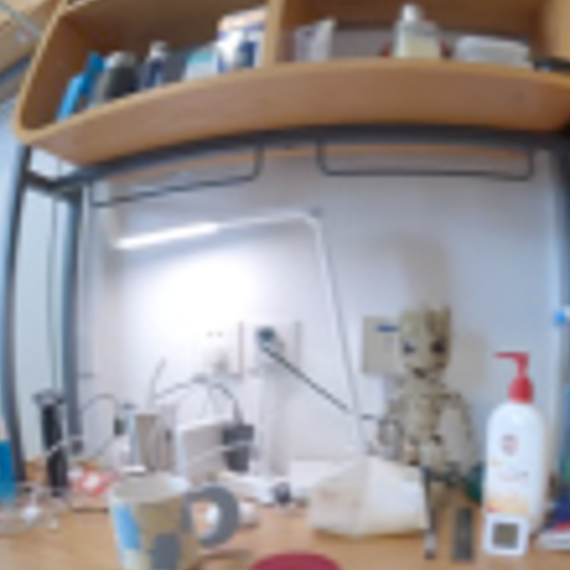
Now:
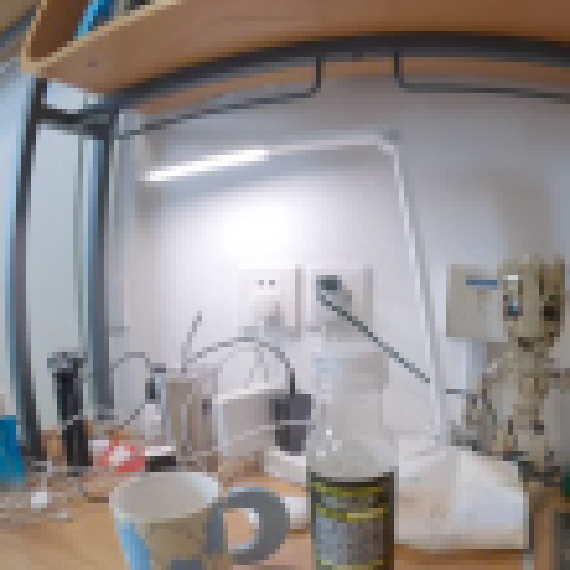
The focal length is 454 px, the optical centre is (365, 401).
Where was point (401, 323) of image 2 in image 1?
[324, 365]
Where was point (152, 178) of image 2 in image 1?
[121, 244]
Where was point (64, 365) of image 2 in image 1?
[49, 400]
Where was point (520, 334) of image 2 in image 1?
[415, 366]
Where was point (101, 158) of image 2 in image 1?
[72, 222]
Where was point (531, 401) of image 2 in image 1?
[428, 419]
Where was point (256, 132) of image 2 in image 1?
[206, 205]
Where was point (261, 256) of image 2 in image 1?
[210, 312]
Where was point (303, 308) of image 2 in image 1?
[244, 355]
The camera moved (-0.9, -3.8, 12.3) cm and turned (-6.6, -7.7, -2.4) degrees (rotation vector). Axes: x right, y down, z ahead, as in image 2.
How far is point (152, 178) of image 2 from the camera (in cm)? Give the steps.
Same point in image 1: (121, 244)
Lens distortion: too large to triangulate
Depth ≈ 58.4 cm
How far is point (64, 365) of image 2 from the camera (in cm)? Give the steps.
Same point in image 1: (49, 400)
Lens distortion: too large to triangulate
Depth ≈ 45.8 cm
